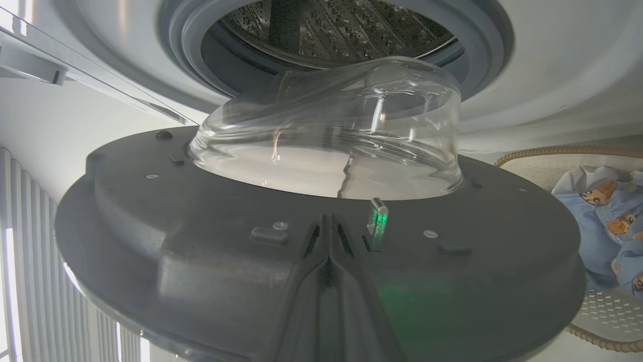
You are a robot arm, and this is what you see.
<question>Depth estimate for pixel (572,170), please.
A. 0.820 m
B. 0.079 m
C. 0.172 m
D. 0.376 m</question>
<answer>D. 0.376 m</answer>
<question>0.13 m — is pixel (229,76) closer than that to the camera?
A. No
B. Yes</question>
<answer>A. No</answer>
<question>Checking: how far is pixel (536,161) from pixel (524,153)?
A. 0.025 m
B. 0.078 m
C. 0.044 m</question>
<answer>A. 0.025 m</answer>
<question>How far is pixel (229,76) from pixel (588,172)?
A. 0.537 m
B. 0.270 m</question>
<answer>A. 0.537 m</answer>
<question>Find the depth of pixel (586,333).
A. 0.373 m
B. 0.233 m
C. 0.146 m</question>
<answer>A. 0.373 m</answer>
